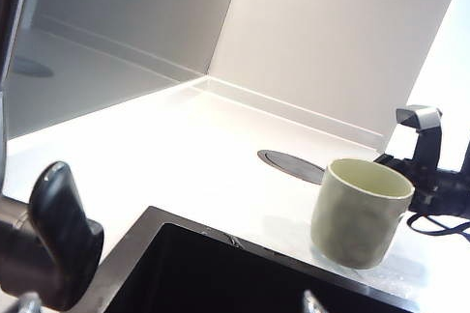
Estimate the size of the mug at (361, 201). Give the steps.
Actual span ≈ 12.5 cm
Edges: (337, 263), (377, 164)
Span in pixels = √((377 − 337)² + (263 − 164)²) = 107 px
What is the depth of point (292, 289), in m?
0.44
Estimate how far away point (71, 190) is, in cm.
15.4
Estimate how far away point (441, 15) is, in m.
1.24
